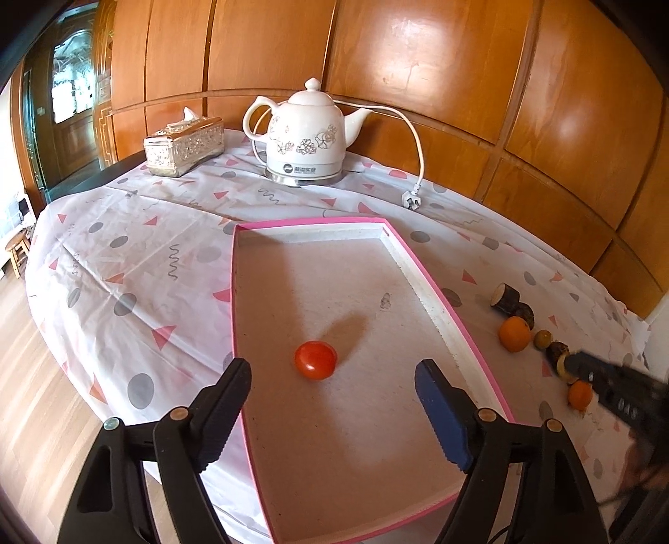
For the orange seen at (514,333) versus the pink-rimmed tray seen at (347,460) in the camera frame, the vertical direction is up.
the depth move for the orange seen at (514,333) to reach the pink-rimmed tray seen at (347,460), relative to the camera, is closer
The pink-rimmed tray seen at (347,460) reaches the round red tomato seen at (314,357) after moving, by the camera's directions, 2.2 centimeters left, 6.7 centimeters up and 2.8 centimeters forward.
